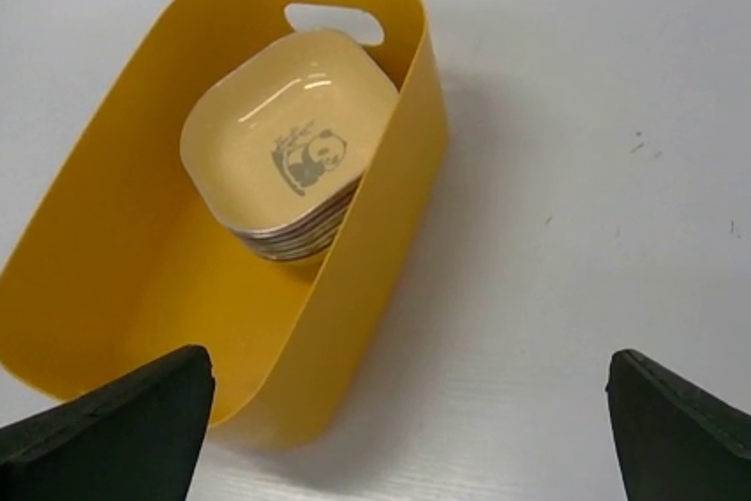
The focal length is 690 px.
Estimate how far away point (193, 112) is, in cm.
48.4
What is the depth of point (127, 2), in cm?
69.1
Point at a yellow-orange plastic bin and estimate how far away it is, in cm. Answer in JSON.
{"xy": [122, 272], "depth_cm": 49.2}
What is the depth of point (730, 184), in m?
0.45
